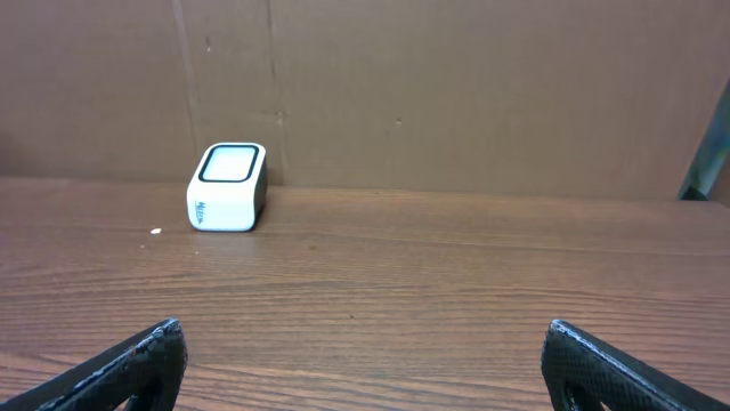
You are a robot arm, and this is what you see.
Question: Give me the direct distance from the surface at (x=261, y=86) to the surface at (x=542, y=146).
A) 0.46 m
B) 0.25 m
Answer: A)

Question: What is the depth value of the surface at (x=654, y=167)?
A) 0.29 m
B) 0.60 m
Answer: B)

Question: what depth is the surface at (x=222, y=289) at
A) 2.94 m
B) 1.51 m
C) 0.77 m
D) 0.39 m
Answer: D)

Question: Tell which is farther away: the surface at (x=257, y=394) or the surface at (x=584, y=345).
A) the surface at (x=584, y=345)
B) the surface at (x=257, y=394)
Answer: B)

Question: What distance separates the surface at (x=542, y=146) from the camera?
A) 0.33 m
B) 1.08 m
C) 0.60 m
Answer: C)

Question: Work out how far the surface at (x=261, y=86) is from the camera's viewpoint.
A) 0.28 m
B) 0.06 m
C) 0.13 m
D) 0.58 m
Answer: D)

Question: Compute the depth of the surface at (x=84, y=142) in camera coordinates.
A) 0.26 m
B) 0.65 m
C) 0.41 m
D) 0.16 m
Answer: B)

